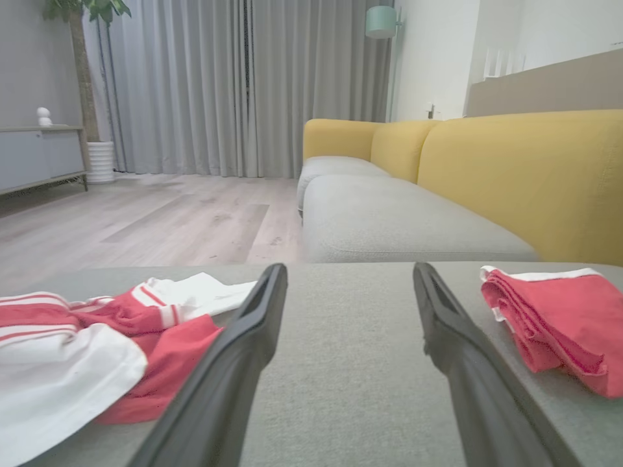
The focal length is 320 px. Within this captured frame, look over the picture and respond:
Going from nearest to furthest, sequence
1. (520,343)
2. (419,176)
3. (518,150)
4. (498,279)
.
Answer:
(520,343)
(498,279)
(518,150)
(419,176)

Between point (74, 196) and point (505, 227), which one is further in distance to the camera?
point (74, 196)

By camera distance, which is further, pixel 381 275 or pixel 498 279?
pixel 381 275

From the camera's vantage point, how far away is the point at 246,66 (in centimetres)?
351.0

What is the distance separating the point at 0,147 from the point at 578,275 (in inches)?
104.02

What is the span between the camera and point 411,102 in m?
2.75

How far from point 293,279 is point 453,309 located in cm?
36.8

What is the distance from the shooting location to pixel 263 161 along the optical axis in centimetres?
376.9

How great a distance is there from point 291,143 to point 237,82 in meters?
0.82

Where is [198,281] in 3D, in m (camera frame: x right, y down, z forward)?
(-0.137, 0.060, 0.406)

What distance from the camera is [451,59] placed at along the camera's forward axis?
198.8cm

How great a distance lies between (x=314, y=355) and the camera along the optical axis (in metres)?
0.28

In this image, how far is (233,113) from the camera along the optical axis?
11.828 ft

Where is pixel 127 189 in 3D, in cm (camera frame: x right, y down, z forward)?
(-156.7, -37.8, 290.0)

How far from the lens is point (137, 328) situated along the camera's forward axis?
276 millimetres

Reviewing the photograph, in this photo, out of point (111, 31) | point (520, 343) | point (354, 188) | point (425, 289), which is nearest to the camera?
point (425, 289)

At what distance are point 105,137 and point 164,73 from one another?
0.91 metres

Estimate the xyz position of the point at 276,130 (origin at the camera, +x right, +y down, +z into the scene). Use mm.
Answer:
(-379, -1154, 3681)

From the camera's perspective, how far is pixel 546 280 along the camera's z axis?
313mm

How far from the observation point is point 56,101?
2.83m

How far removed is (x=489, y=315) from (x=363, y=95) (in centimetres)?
368.9

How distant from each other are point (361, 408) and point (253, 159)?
3.71 metres
